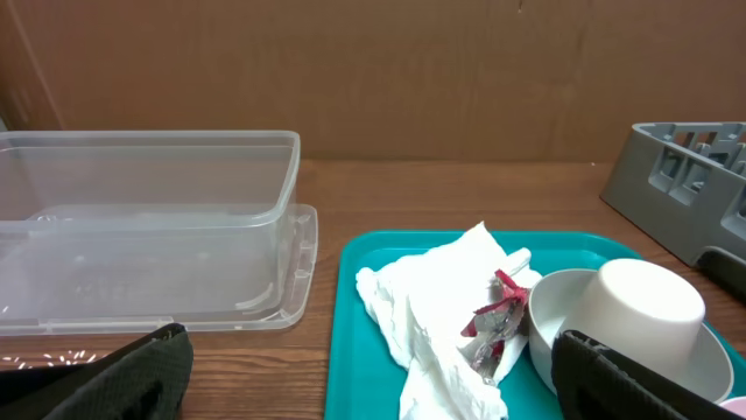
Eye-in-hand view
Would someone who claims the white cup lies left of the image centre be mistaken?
yes

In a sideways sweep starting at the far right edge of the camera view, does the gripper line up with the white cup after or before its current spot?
before

